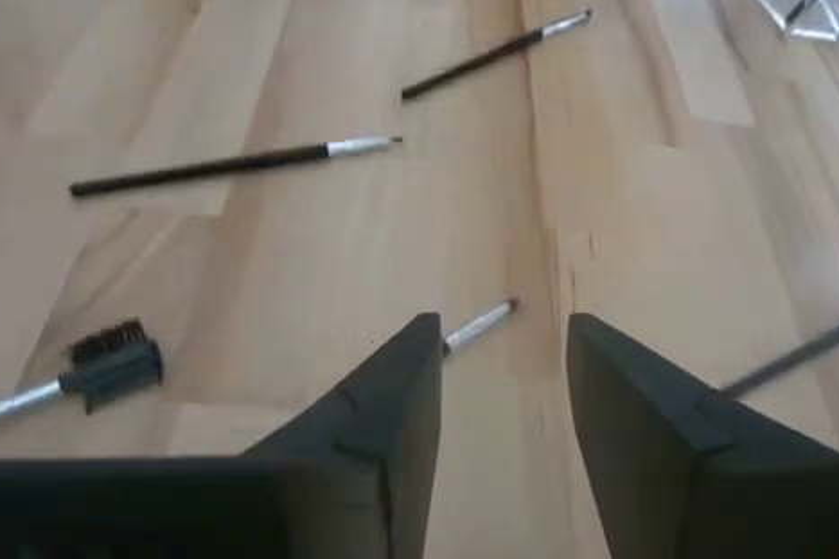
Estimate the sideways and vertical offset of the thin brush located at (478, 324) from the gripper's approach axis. You'd move 0.2 centimetres left and 5.6 centimetres down.
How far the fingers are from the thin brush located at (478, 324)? My estimate: 12.1 centimetres.
